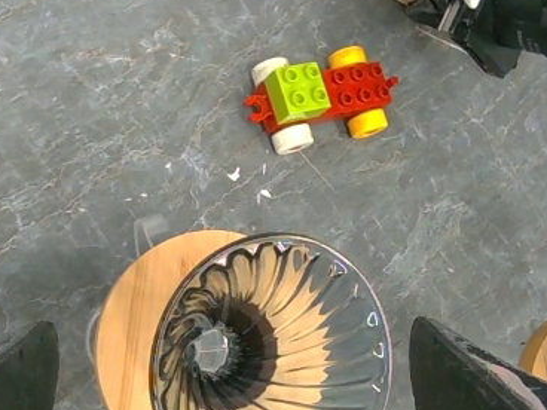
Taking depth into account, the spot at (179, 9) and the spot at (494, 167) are 0.279 m apart.
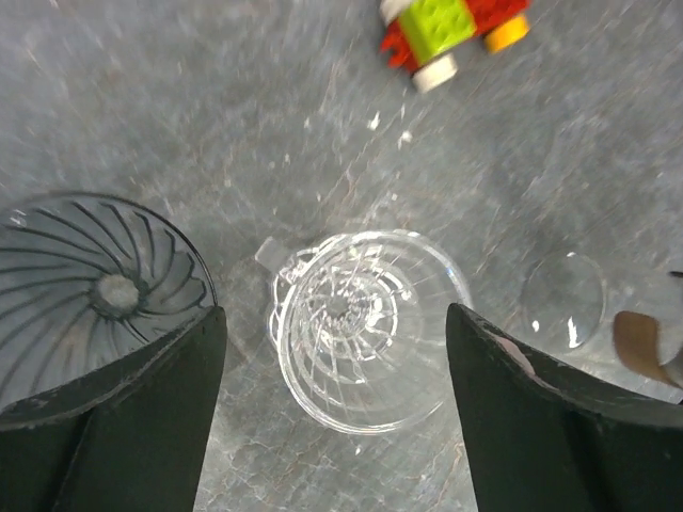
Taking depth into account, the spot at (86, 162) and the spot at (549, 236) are 0.325 m apart.
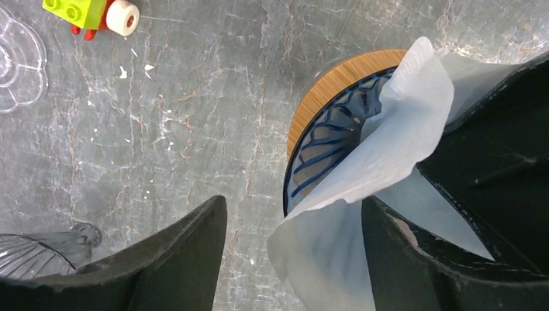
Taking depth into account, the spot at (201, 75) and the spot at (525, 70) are 0.268 m apart.
